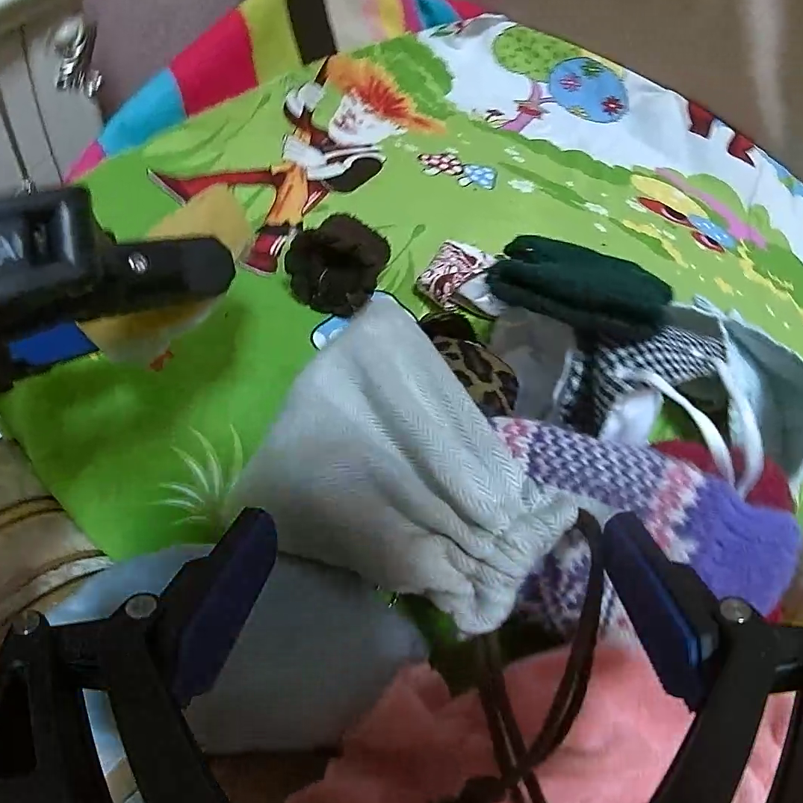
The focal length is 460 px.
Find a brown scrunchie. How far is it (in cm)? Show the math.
Position in the image: (335, 263)
Opposite edges: (309, 307), (359, 220)
Apparent span = sqrt((359 - 309)**2 + (307 - 220)**2) = 100 px
Actual span ~ 5.1 cm
Depth = focal length * actual span / apparent span = 460 * 5.1 / 100 = 23.5 cm
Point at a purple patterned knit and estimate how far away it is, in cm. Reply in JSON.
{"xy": [742, 549], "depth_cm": 11.0}
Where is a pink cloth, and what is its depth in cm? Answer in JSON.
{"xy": [414, 762], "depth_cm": 8.7}
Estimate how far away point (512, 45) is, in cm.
44.5
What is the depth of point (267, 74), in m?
0.272
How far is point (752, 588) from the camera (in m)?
0.109
